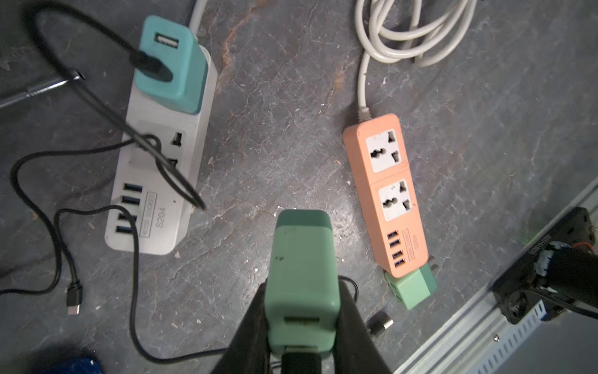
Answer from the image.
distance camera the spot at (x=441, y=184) 26.2 centimeters
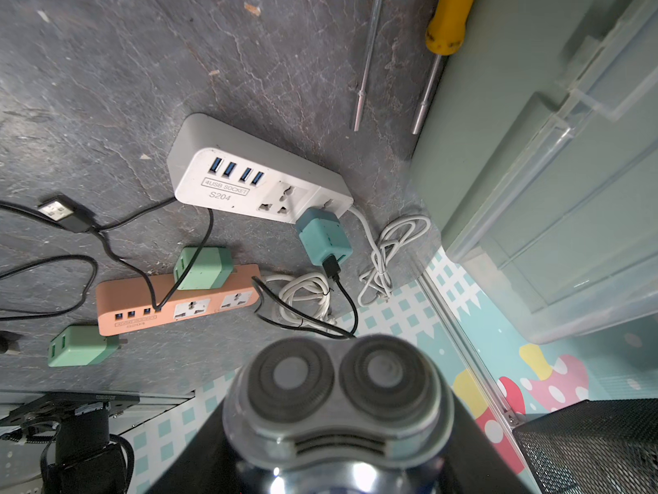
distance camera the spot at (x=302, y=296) 48.7 centimeters
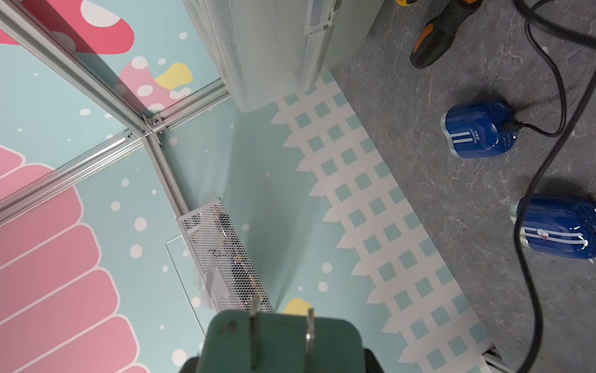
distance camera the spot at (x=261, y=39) 32.9 centimeters
